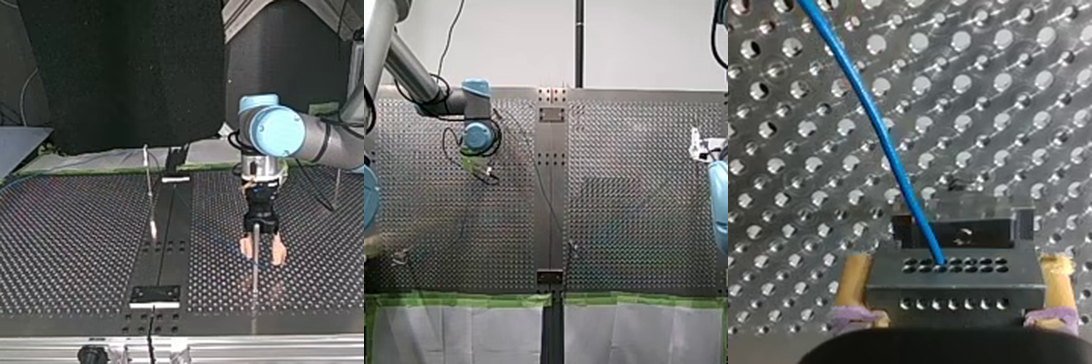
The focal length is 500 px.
How far is the spot at pixel (x=780, y=134) located from the spot at pixel (x=783, y=249)? (Unit: millimeters)

71 mm.

How far does the camera sit from the spot at pixel (x=1071, y=182)? (Unit: millimeters)

263 mm.

Using depth, how far is the spot at pixel (x=1071, y=182) from the spot at pixel (x=733, y=302)? (Unit: millimeters)

214 mm.

